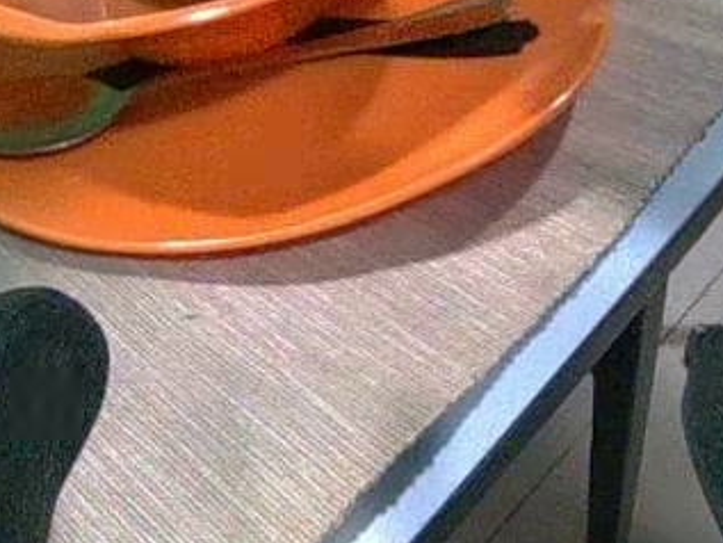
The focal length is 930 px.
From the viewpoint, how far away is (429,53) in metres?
0.28

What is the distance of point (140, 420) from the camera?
0.23m

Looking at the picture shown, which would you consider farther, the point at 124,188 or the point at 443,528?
the point at 124,188

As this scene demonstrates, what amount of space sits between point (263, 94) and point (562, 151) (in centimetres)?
9.1

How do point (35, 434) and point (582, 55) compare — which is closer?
point (35, 434)

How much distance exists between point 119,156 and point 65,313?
194 mm

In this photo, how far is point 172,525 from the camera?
0.680ft

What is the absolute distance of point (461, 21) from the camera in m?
0.29

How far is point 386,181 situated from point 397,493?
0.08 metres

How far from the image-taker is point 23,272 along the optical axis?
0.854 feet

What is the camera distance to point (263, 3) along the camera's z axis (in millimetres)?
224

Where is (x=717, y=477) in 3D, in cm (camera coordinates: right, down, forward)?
(3.6, 2.1, 9.7)

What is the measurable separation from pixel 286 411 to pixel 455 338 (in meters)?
0.04

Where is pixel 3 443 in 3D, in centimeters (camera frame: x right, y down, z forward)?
(-2.9, 1.4, 7.5)

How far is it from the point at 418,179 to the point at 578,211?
0.04 meters

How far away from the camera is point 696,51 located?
0.890ft

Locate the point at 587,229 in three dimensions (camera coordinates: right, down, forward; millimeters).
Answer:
(56, -11, 239)

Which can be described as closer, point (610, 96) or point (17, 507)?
point (17, 507)

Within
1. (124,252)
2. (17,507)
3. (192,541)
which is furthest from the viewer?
(124,252)

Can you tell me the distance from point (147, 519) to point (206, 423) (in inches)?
1.02

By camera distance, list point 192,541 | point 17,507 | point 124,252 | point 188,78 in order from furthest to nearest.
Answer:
point 188,78
point 124,252
point 192,541
point 17,507

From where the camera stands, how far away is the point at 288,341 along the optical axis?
0.762 feet

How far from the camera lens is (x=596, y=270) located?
23.3 centimetres
